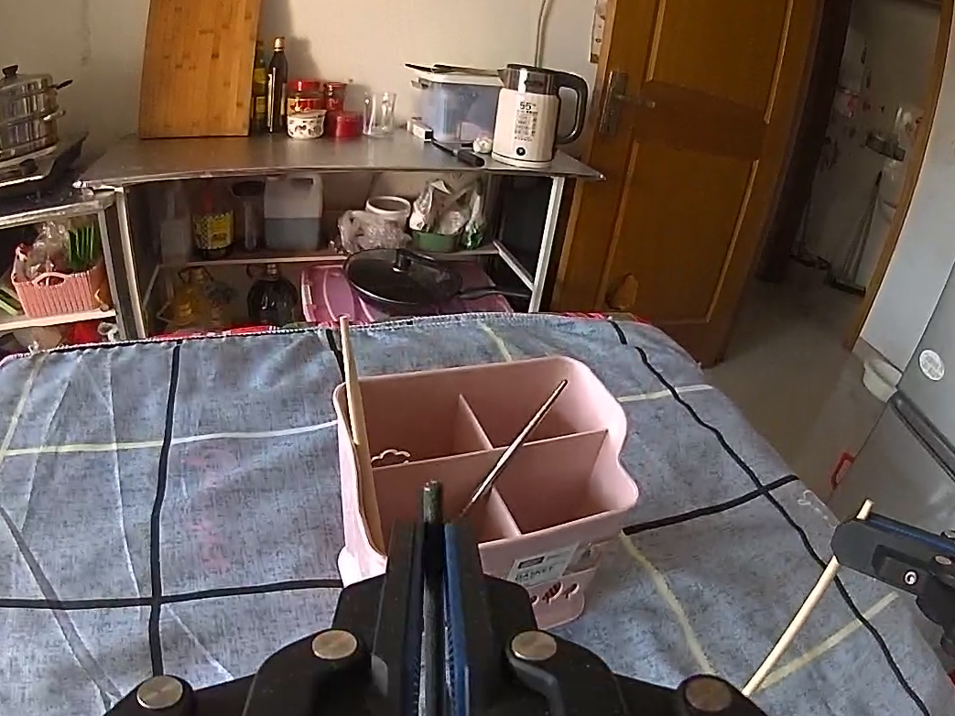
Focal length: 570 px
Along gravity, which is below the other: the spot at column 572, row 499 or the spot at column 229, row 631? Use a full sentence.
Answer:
Of the spot at column 572, row 499 and the spot at column 229, row 631, the spot at column 229, row 631 is lower.
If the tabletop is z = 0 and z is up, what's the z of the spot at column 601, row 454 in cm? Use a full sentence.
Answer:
Measured up from the tabletop, the spot at column 601, row 454 is at 10.3 centimetres.
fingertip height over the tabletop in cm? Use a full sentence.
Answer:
The tool tip's height over the tabletop is 20.7 centimetres.
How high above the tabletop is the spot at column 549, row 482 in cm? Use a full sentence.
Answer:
Relative to the tabletop, the height of the spot at column 549, row 482 is 8.8 centimetres.
